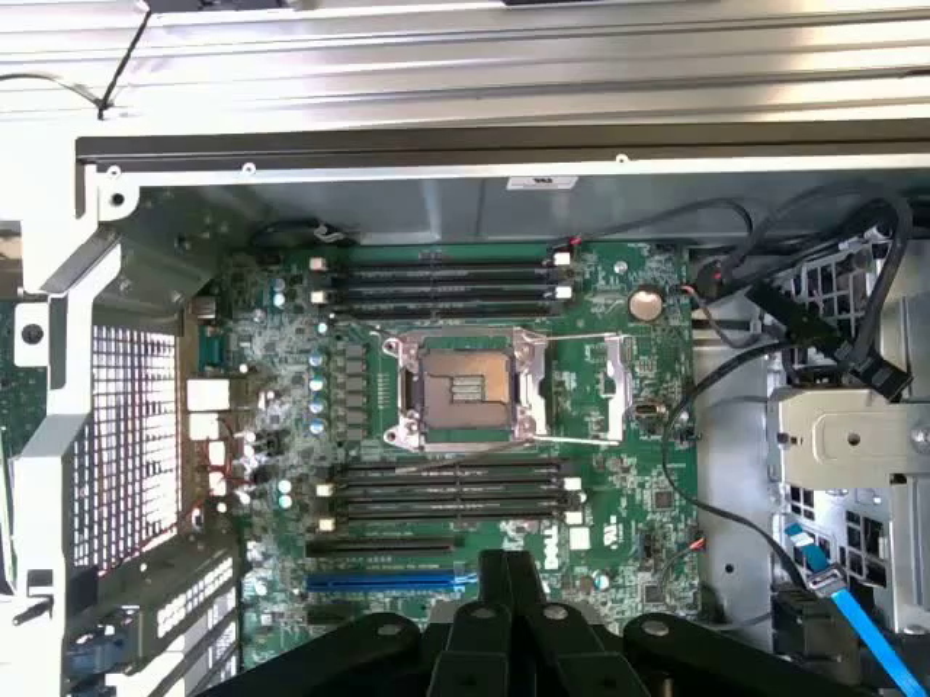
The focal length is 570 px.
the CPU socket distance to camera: 35.7 cm.
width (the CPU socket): 8.7 cm.
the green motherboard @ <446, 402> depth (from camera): 35.6 cm.
